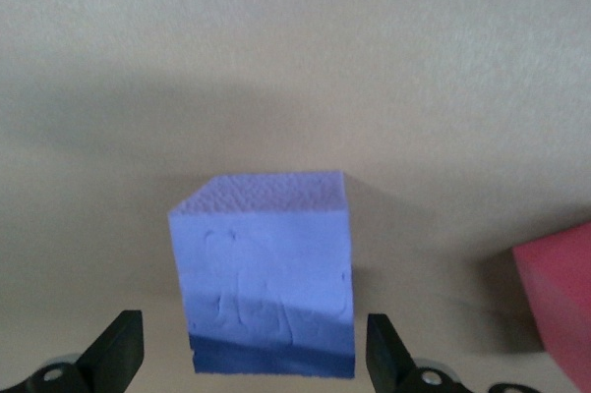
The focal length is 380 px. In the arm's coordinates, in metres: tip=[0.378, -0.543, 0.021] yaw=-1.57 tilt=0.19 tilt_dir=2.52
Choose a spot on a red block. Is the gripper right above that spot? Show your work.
Red block: pixel (555, 262)
Going straight down, the gripper lands at: (255, 332)
Error right in the image ≈ 0.122 m
Error up in the image ≈ 0.032 m
Image right, in the arm's axes = (cos(yaw), sin(yaw)) = (cos(-1.57), sin(-1.57)) = (0.001, -1.000)
Image up, in the arm's axes = (-sin(yaw), cos(yaw)) = (1.000, 0.001)
Move = error right × image right + error up × image up = 0.122 × (0.001, -1.000) + 0.032 × (1.000, 0.001) = (0.032, -0.122) m
Target = tip + move = (0.378, -0.543) + (0.032, -0.122) = (0.410, -0.665) m
Distance to move = √(0.032² + (-0.122)²) = 0.126 m
Lined up (within 0.02 m)? 0.126 ≥ 0.02, so no
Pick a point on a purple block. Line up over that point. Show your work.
Purple block: pixel (262, 241)
Going straight down, the gripper lands at: (255, 332)
Error right in the image ≈ 0.009 m
Error up in the image ≈ 0.054 m
Image right, in the arm's axes = (cos(yaw), sin(yaw)) = (cos(-1.57), sin(-1.57)) = (0.001, -1.000)
Image up, in the arm's axes = (-sin(yaw), cos(yaw)) = (1.000, 0.001)
Move = error right × image right + error up × image up = 0.009 × (0.001, -1.000) + 0.054 × (1.000, 0.001) = (0.054, -0.009) m
Target = tip + move = (0.378, -0.543) + (0.054, -0.009) = (0.432, -0.552) m
Distance to move = √(0.054² + (-0.009)²) = 0.055 m
Lined up to begin with (within 0.02 m)? 0.055 ≥ 0.02, so no
